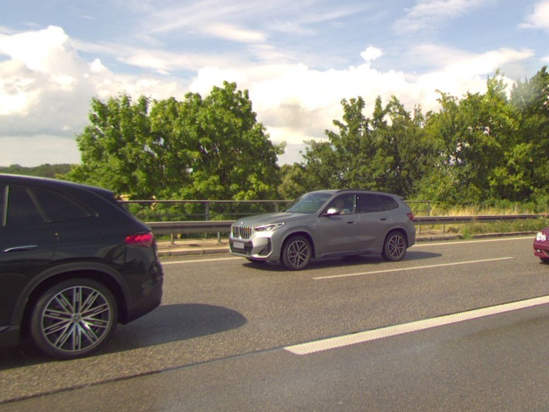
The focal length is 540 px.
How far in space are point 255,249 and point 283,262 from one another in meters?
0.85

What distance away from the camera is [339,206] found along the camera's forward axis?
1134 centimetres

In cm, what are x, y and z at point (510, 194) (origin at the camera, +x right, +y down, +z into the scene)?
(1351, -66, 2942)

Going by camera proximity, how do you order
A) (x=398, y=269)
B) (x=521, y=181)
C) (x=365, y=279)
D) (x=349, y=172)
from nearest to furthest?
(x=365, y=279) < (x=398, y=269) < (x=349, y=172) < (x=521, y=181)

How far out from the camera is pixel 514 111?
28473 millimetres

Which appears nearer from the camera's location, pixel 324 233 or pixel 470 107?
pixel 324 233

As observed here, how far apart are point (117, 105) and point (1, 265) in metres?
17.7

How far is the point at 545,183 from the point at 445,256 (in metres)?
19.8

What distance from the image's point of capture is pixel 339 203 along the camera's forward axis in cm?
1141

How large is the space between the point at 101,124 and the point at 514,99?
21.3m

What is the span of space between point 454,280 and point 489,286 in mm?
755

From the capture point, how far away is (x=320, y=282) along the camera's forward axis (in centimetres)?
909

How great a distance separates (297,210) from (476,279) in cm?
401

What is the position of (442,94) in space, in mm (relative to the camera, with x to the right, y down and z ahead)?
(9933, -6338, 30714)

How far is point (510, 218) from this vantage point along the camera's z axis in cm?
2172

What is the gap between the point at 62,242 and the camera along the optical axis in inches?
207

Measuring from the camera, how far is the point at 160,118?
70.3 feet

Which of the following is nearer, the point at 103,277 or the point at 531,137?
the point at 103,277

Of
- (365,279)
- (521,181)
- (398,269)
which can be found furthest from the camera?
(521,181)

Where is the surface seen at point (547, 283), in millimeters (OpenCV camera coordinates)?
(4621, 1269, 8636)

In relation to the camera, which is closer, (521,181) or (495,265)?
(495,265)

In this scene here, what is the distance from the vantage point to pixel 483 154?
89.8 ft

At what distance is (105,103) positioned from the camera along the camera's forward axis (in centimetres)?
2231
